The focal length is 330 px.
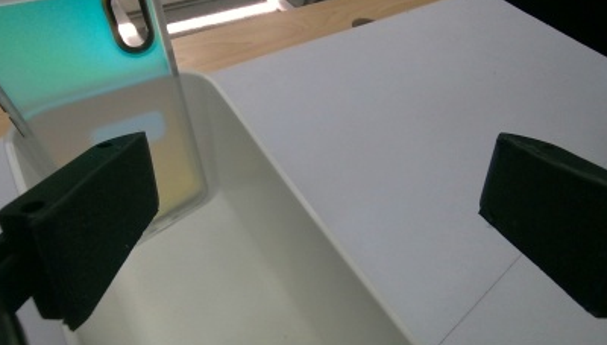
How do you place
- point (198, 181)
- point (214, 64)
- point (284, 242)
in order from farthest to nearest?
point (214, 64) → point (198, 181) → point (284, 242)

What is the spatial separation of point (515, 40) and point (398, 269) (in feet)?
1.352

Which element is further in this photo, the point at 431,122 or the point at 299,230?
the point at 431,122

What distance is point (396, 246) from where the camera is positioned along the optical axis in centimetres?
24.4

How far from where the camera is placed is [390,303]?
218 mm

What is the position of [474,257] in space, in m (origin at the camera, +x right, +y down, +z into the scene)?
(0.128, 0.064, 0.248)

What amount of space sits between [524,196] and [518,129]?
1.061ft

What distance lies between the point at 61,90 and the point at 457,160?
0.300m

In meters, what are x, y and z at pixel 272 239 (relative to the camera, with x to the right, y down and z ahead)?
(-0.019, 0.040, 0.196)

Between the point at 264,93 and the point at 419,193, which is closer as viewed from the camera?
the point at 419,193

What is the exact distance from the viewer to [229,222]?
0.756 ft

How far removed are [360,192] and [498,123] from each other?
0.189m

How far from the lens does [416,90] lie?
361 mm

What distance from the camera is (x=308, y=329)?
19.5cm

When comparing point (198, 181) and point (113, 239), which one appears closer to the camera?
point (113, 239)

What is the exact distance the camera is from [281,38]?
16.47 inches

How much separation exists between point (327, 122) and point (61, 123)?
0.690 feet

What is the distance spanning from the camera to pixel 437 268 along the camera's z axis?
23.8 cm

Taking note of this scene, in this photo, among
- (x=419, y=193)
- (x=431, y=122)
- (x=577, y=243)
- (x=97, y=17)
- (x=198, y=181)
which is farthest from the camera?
(x=431, y=122)

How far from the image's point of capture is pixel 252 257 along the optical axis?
8.56 inches

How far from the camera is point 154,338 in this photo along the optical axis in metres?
0.183

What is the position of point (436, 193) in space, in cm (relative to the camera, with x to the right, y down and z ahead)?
(11.2, 1.8, 28.0)

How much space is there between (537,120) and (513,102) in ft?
0.104
